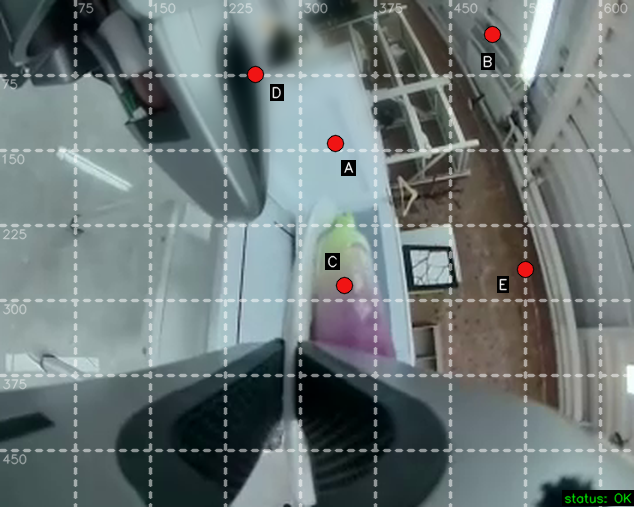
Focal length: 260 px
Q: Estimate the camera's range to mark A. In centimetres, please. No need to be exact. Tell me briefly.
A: The estimated depth of mark A from the camera is 41 centimetres.
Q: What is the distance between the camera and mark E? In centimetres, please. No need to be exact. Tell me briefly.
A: In camera coordinates, mark E has a depth of 264 centimetres.
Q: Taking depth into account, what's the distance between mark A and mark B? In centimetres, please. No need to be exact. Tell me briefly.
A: A straight line from mark A to mark B would be 378 centimetres long.
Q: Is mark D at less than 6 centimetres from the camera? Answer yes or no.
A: no
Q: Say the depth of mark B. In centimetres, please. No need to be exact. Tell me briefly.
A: Mark B lies at roughly 230 centimetres from the camera.
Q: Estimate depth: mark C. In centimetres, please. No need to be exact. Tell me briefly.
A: The camera is separated from mark C by 14 centimetres.
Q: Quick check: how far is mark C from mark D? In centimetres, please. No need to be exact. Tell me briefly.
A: The vector from mark C to mark D has a length of 12 centimetres.
